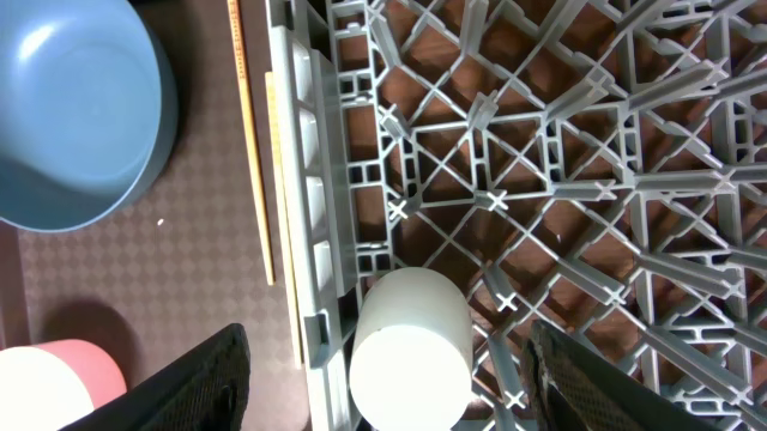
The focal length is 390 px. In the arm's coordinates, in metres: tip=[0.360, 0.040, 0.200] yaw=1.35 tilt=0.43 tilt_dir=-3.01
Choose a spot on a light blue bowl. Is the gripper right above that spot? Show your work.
Light blue bowl: pixel (89, 102)
Where the gripper would land: (423, 253)
Error right in the image ≈ -0.289 m
Error up in the image ≈ 0.124 m
Image right, in the arm's axes = (cos(yaw), sin(yaw)) = (cos(1.35), sin(1.35)) = (0.219, 0.976)
Image up, in the arm's axes = (-sin(yaw), cos(yaw)) = (-0.976, 0.219)
Move = error right · image right + error up · image up = -0.289 · (0.219, 0.976) + 0.124 · (-0.976, 0.219) = (-0.184, -0.255) m
Goal = tip + move = (0.360, 0.040) + (-0.184, -0.255) = (0.176, -0.215) m
Distance to move = √((-0.184)² + (-0.255)²) = 0.314 m
Lined up (within 0.02 m)? 0.314 ≥ 0.02, so no
